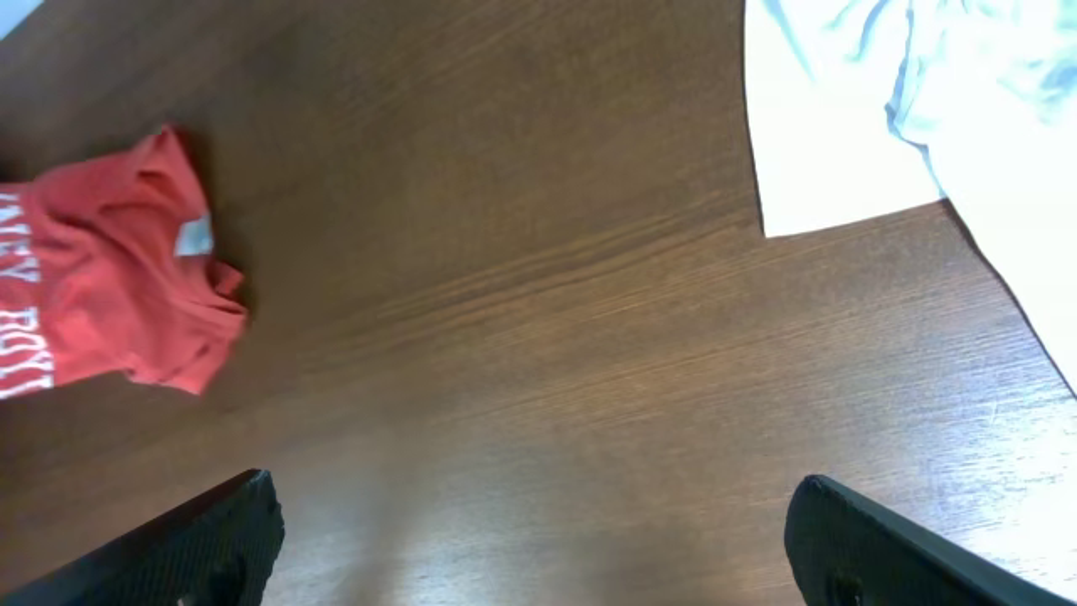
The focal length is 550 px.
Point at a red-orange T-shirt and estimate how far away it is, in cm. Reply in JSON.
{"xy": [118, 288], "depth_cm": 45.9}
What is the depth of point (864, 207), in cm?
32.2
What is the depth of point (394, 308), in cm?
43.6
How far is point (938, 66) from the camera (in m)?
0.295
